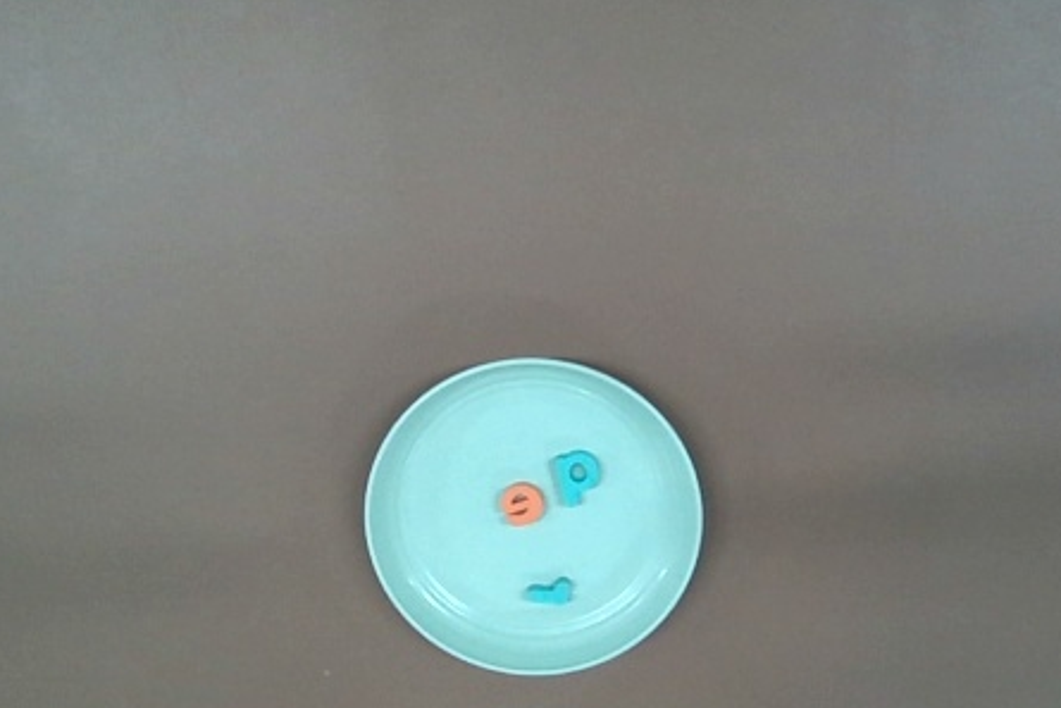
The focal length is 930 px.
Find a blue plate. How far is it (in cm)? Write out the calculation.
Location: (535, 501)
Opposite edges: (365, 517), (702, 517)
Size in the image = 702 - 365 = 337 px
Real size ~ 19.9 cm
Distance from the camera = focal length * real size / size in the image = 930 * 19.9 / 337 = 54.9 cm
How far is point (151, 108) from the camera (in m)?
0.511
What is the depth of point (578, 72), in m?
0.498
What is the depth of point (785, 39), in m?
0.490
